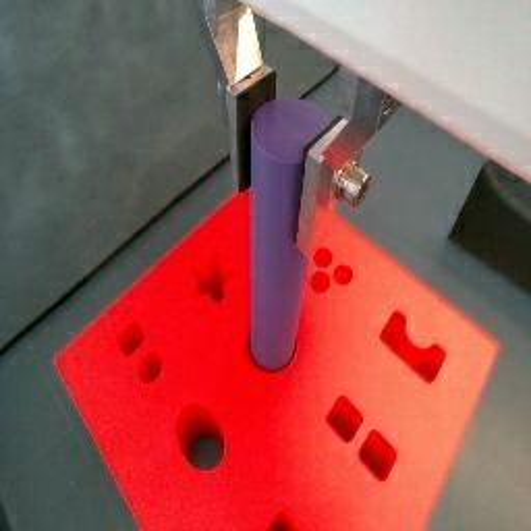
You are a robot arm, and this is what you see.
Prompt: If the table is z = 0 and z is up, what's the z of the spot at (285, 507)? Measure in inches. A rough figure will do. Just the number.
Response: 2

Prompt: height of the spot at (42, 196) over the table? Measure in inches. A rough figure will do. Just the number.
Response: 2

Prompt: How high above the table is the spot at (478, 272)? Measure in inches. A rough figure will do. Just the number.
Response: 0

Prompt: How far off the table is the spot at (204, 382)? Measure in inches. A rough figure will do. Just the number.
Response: 2

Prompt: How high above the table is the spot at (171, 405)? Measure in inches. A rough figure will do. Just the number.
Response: 2

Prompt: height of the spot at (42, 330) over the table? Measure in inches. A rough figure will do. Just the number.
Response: 0

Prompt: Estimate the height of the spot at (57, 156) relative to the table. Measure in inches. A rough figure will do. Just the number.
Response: 3

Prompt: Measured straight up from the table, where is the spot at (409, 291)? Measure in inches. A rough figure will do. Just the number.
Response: 2

